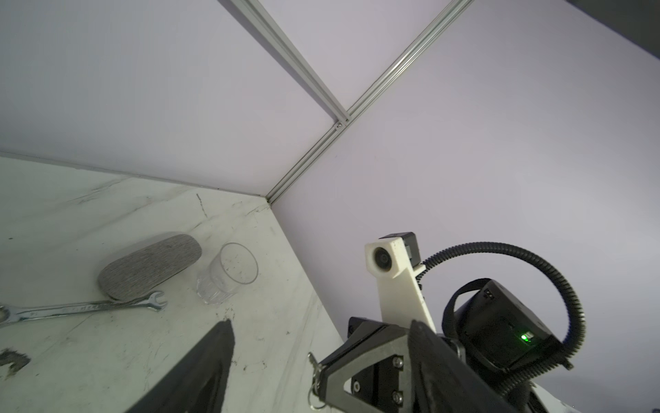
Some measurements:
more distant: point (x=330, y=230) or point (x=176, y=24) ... point (x=330, y=230)
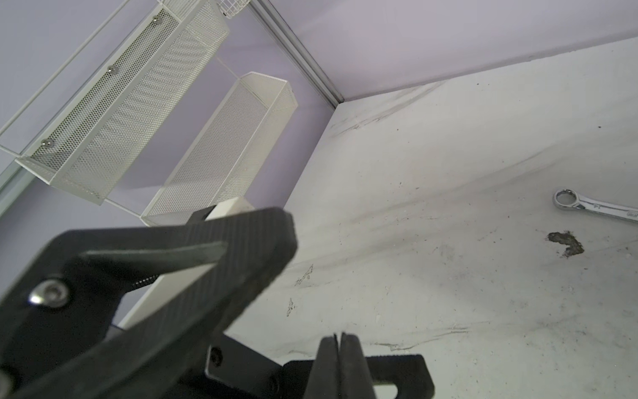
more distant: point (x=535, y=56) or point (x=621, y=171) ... point (x=535, y=56)
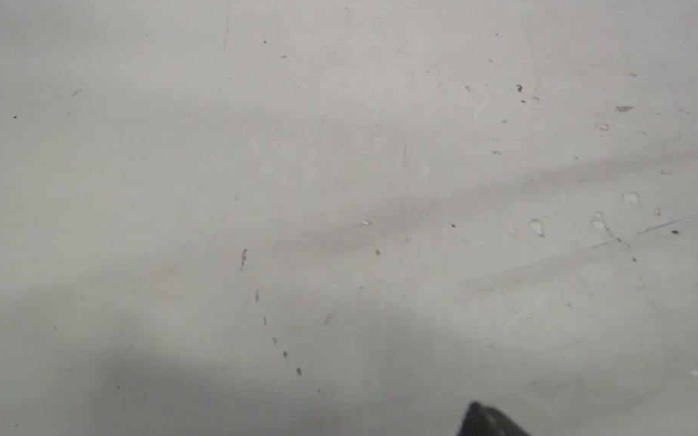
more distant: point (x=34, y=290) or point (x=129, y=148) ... point (x=129, y=148)
